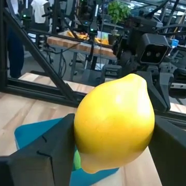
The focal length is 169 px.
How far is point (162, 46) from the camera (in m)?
0.29
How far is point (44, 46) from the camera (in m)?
1.53
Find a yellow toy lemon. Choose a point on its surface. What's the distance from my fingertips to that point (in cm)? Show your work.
Where the fingertips would meet: pixel (114, 120), depth ≈ 10.9 cm
Yellow toy lemon: pixel (115, 121), depth ≈ 8.0 cm
Forward = object depth − fingertip depth = 8.0 − 10.9 = -2.9 cm
Right of the fingertips ≈ -0.3 cm
Down from the fingertips ≈ -0.4 cm
Distance = √(forward² + right² + down²) = √((-2.9)² + (-0.3)² + (-0.4)²) = 2.9 cm
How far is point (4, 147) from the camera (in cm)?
32.3
